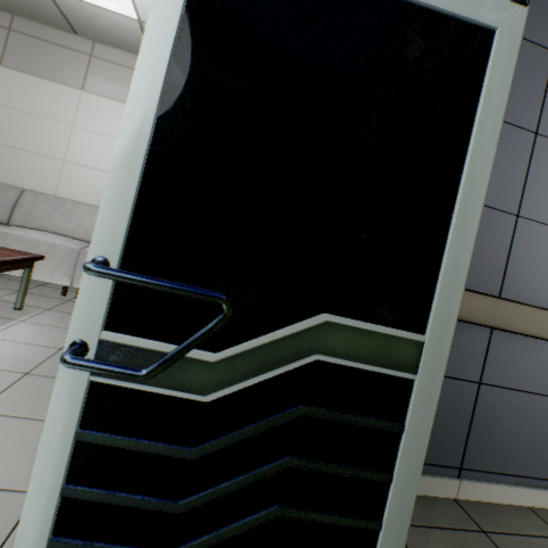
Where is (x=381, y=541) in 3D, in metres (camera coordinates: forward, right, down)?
(1.08, 0.31, 0.75)

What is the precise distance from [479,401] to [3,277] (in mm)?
5158

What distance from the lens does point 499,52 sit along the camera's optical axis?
974 millimetres

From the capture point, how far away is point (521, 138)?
1.94 metres

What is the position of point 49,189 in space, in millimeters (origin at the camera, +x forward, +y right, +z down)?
(5029, -3022, -1176)

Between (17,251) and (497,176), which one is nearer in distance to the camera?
(497,176)

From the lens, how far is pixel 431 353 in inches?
40.9

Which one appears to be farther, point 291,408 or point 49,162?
point 49,162

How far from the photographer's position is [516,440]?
83.9 inches

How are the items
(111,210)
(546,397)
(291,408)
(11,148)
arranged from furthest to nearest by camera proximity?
(11,148) > (546,397) > (291,408) > (111,210)

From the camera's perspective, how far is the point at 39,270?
14.1ft

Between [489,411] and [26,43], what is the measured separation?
651 centimetres

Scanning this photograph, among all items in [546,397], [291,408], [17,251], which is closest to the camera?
[291,408]

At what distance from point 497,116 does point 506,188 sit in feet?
3.85

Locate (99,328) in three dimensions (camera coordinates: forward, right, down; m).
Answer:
(0.97, -0.44, 0.13)

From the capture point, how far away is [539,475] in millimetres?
2180

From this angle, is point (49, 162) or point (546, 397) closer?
point (546, 397)

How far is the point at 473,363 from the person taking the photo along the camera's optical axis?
6.67 ft

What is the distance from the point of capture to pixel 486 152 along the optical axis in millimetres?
997

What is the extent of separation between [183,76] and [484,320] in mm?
1886

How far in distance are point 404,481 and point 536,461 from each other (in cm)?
170

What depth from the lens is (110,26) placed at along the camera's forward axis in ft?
14.3

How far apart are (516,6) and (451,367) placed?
1692 millimetres
